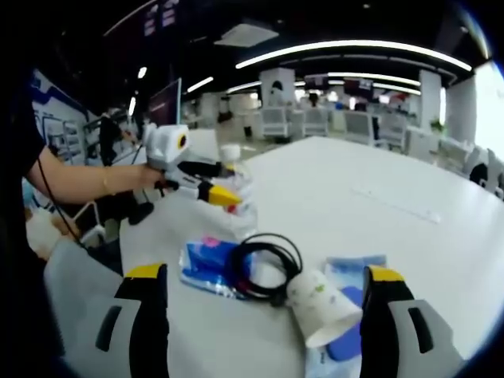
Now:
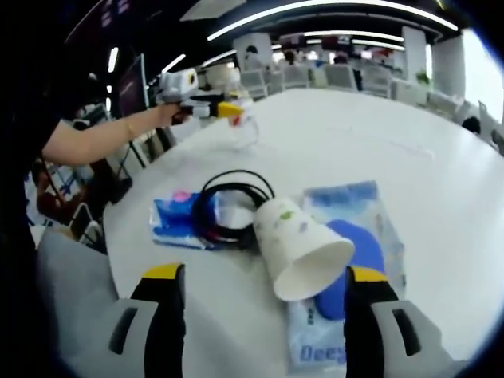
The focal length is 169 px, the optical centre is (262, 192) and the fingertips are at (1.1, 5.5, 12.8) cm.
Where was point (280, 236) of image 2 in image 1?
[315, 304]
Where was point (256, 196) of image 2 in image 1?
[285, 259]
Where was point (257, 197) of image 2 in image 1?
[286, 260]
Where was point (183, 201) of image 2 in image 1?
[212, 247]
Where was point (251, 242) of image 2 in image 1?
[281, 300]
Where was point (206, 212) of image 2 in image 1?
[242, 269]
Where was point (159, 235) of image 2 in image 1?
[187, 276]
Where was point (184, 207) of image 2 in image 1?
[215, 255]
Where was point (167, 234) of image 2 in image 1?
[196, 277]
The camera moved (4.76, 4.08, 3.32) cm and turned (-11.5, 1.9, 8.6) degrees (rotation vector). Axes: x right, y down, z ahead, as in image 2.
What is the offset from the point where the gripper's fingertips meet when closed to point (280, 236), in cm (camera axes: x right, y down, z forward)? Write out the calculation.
In image 1: (315, 304)
Lens distortion: too large to triangulate
Depth by eye ≈ 11.9 cm
Right of the camera = (x - centre x) × depth / focal length = (280 - 262) × 11.9 / 169 = 1.3 cm
Down from the camera = (y - centre y) × depth / focal length = (236 - 192) × 11.9 / 169 = 3.1 cm
From the fingertips = (right, down, depth) - fingertips = (1.3, 3.1, 11.9) - (1.1, 5.5, 12.8) = (0.2, -2.4, -0.9) cm
Between the fingers? no
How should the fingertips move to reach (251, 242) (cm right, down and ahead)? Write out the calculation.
In image 1: (281, 300)
Lens distortion: too large to triangulate
Depth by eye ≈ 18.8 cm
Right of the camera ≈ -1.2 cm
Down from the camera ≈ 5.8 cm
From the fingertips = (right, down, depth) - fingertips = (-1.2, 5.8, 18.8) - (1.1, 5.5, 12.8) = (-2.3, 0.3, 6.0) cm
Between the fingers? no
